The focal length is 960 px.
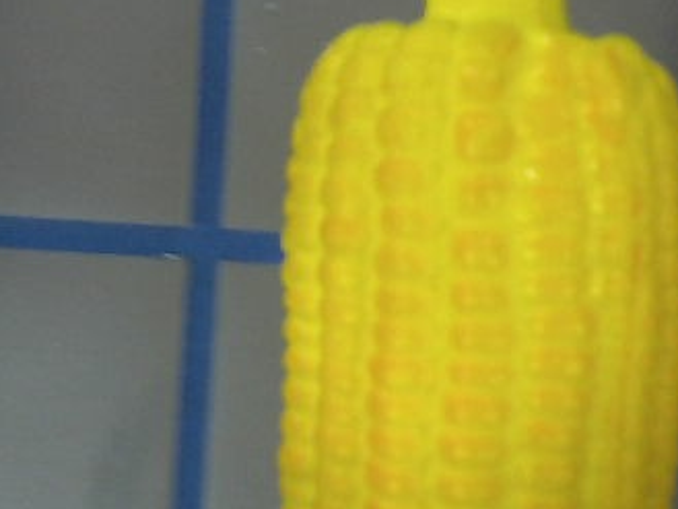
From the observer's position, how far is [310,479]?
111 millimetres

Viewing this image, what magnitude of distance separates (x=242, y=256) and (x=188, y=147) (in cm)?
3.6

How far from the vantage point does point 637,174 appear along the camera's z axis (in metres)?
0.10

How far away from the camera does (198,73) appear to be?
0.29 m

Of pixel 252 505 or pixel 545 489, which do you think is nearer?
pixel 545 489

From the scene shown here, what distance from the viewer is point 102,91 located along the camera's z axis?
0.945 feet

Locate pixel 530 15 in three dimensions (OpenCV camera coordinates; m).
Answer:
(0.022, -0.027, 0.107)

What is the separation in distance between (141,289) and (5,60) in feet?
0.26

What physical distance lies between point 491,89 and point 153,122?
201 millimetres

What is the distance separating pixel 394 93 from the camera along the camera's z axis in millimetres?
104

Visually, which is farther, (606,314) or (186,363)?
(186,363)

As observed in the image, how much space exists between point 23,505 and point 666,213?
241 millimetres

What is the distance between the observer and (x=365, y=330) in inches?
4.12

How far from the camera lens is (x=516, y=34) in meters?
0.10

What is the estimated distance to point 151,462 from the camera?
288 millimetres

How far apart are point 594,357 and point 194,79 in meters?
0.21

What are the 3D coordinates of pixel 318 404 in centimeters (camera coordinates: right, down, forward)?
(-0.2, 1.7, 11.0)

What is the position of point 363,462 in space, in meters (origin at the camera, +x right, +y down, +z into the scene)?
(0.003, 0.023, 0.105)

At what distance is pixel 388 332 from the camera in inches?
4.06

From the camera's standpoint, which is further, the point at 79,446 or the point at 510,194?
the point at 79,446
